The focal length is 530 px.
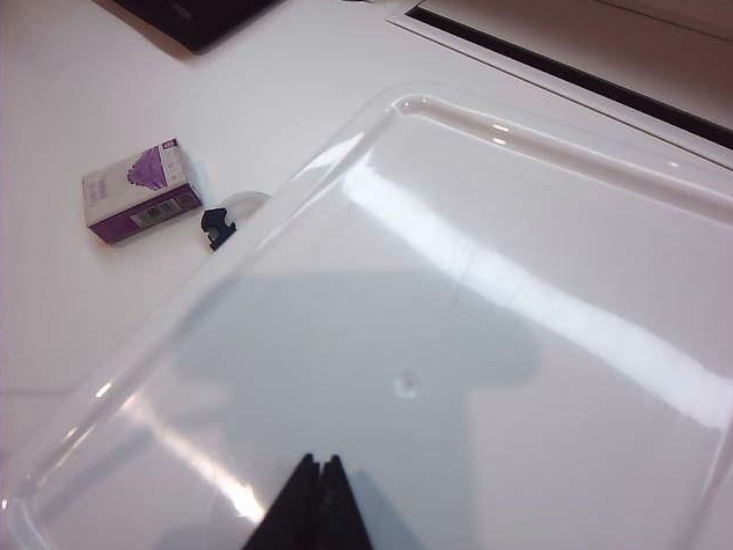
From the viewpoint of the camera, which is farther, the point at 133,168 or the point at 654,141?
the point at 133,168

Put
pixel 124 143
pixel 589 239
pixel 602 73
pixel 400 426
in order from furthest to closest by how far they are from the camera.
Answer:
pixel 124 143
pixel 602 73
pixel 589 239
pixel 400 426

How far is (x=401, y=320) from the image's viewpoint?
0.965 feet

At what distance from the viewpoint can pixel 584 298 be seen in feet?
0.905

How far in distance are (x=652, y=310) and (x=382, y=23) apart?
33.5cm

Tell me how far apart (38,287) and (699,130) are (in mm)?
449

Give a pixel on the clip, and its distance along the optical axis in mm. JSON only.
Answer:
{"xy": [217, 224], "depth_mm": 345}

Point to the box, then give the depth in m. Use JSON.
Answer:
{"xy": [141, 191], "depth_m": 0.362}

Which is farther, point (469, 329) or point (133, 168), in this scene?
point (133, 168)

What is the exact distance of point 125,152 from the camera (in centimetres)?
43.7

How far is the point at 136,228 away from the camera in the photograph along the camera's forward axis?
37.5 centimetres

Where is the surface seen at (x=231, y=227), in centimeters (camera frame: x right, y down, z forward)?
(-8.8, -3.1, 34.2)

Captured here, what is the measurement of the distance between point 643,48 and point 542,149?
0.409ft

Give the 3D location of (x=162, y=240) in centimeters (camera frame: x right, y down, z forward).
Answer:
(-14.3, -2.4, 37.2)

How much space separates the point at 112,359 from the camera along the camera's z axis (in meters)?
0.315

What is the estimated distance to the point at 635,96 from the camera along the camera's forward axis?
351 mm

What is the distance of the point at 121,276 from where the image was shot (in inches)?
14.21

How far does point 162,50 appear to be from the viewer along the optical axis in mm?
514

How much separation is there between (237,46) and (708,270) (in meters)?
0.422
